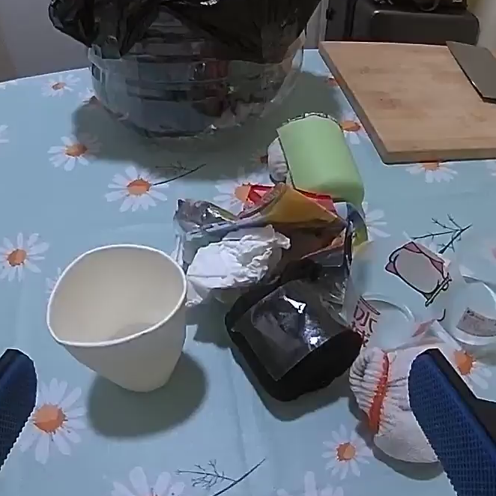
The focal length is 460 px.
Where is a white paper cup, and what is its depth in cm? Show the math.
Location: (120, 319)
Opposite edges: (93, 370), (154, 248)
Span in pixels = √((154 - 93)² + (370 - 248)²) = 136 px
Real span ≈ 8.2 cm
Depth = focal length × real span / span in pixels = 460 × 8.2 / 136 = 27.7 cm
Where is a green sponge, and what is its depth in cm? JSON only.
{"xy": [318, 157], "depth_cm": 38.5}
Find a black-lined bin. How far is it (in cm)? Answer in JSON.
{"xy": [190, 29], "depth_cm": 34.5}
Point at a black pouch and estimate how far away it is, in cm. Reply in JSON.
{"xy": [291, 331], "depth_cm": 27.6}
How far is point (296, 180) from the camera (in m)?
0.387
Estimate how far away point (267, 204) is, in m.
0.295
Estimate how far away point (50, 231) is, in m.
0.401
